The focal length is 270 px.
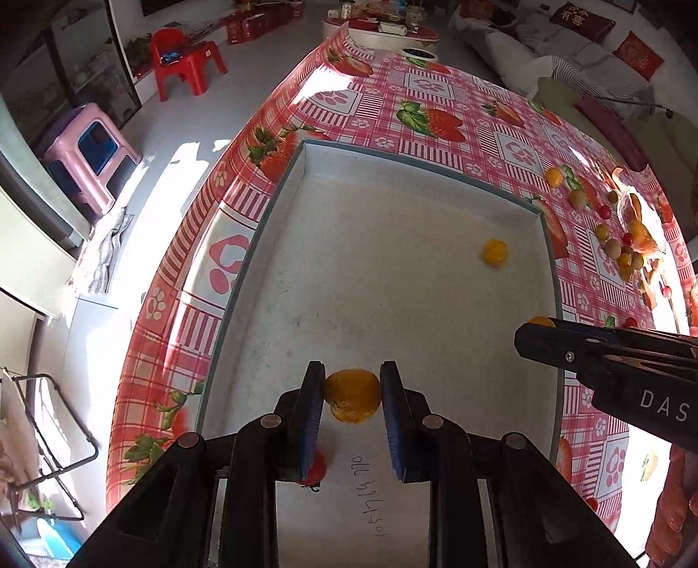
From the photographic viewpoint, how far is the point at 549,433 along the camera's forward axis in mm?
121

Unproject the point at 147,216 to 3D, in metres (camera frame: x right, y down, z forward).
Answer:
(-0.782, -0.276, 0.837)

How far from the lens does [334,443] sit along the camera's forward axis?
136 millimetres

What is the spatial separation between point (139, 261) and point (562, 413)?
3.610 ft

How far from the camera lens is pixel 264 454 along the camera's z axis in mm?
60

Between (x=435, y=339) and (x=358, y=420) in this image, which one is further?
(x=435, y=339)

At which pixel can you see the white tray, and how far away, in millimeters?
[306,164], 205 millimeters

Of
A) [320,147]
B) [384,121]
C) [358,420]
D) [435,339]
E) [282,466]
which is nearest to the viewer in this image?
[282,466]

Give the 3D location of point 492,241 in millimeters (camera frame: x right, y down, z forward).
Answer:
(109, -34, 187)

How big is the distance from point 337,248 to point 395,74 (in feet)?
1.13

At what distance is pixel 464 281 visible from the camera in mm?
187

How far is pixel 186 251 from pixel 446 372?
0.18 meters

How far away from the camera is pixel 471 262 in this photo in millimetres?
194

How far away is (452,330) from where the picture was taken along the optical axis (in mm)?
170

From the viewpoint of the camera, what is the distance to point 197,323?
14.8cm

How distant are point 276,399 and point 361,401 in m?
0.06

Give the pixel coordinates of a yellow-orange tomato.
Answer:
(352, 394)

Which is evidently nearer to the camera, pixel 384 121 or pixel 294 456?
pixel 294 456

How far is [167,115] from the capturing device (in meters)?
1.14

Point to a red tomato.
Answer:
[315, 470]
